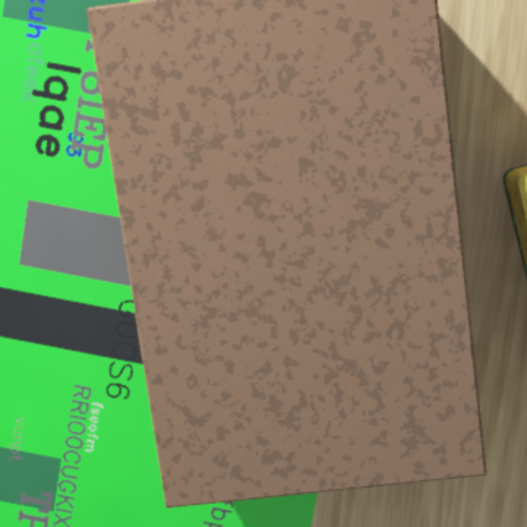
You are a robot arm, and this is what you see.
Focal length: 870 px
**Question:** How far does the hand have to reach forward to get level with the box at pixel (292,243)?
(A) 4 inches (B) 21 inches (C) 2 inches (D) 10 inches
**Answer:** A

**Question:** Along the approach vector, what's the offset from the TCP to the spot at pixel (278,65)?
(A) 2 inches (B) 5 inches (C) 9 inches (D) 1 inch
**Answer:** B

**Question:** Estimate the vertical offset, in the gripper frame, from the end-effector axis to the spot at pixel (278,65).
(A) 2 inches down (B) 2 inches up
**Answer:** B

